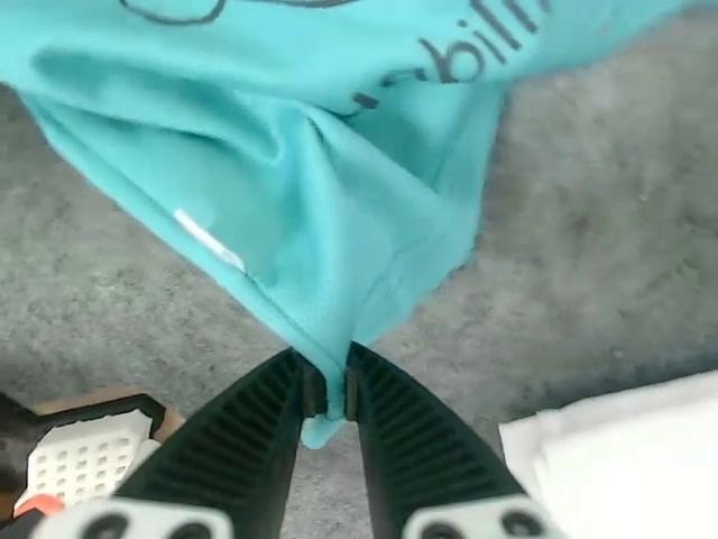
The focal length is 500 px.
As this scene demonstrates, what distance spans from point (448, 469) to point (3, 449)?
0.272m

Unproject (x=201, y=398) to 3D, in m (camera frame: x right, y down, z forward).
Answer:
(-0.083, 0.063, 0.250)

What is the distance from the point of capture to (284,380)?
116 millimetres

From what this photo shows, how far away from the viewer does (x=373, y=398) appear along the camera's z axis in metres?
0.112

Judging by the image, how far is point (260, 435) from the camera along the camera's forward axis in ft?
0.319

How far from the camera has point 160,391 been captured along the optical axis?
24.7 centimetres

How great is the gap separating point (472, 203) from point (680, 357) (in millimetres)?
132

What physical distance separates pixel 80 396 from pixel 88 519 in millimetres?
208

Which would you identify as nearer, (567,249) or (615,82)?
(615,82)

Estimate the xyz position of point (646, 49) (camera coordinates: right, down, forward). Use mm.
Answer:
(102, -81, 187)

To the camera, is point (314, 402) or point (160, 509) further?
point (314, 402)

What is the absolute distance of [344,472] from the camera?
0.270 m

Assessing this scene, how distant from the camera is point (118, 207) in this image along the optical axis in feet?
0.691

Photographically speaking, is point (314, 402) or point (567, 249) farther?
point (567, 249)

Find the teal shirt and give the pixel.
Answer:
(337,213)

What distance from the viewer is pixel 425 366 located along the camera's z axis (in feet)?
0.800

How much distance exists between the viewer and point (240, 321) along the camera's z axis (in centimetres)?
23.3

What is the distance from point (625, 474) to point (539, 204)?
12.3 cm
